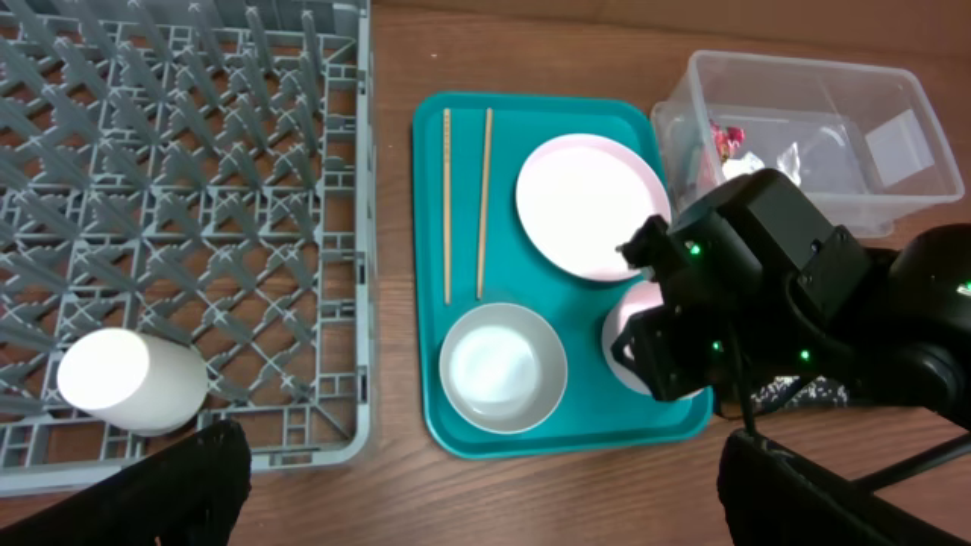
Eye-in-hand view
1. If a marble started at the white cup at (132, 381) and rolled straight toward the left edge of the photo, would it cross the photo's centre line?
No.
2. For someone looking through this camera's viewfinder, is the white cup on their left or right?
Left.
